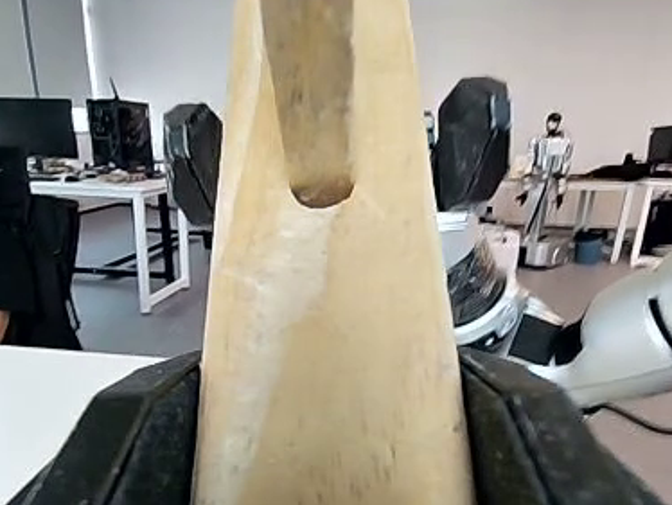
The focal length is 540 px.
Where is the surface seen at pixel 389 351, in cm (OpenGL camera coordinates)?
(0.7, -1.4, -7.4)

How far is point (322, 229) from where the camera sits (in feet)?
0.27

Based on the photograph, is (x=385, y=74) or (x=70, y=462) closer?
(x=70, y=462)

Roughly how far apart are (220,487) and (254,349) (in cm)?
1.9

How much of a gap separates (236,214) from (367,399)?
3.6 cm

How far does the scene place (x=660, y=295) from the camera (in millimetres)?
330

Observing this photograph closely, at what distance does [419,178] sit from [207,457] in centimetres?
5.4

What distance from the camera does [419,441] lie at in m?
0.07

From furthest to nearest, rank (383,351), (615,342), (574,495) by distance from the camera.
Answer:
1. (615,342)
2. (383,351)
3. (574,495)

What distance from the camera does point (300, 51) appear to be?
0.235ft

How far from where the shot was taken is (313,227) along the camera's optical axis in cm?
8.2

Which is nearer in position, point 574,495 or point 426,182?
point 574,495

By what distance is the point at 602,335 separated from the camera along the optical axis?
347 mm

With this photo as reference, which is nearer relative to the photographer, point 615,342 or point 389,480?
point 389,480

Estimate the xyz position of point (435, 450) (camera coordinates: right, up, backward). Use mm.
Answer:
(13, -26, -69)

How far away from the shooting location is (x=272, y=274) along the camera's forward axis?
80 mm

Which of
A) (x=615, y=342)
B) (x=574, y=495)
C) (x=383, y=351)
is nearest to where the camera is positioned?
(x=574, y=495)

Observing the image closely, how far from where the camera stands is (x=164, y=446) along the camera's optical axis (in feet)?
0.22

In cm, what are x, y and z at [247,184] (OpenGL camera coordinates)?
(-1.4, 1.1, -8.8)

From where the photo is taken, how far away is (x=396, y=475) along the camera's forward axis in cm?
6.6

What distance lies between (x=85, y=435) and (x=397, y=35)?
3.28 inches
